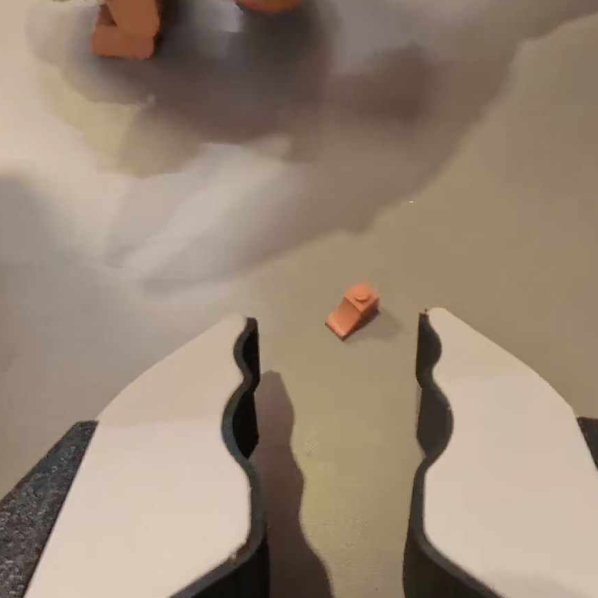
3D dist pixel [480, 466] to pixel [3, 440]: 144mm.
deeper object, pixel [480, 466] vs pixel [289, 554]: Pixel [289, 554].
camera depth of pixel [235, 478]: 80mm.
depth of pixel [369, 319]: 175mm.
pixel [532, 504] depth value: 72mm.
distance from camera to pixel [3, 440]: 167mm.
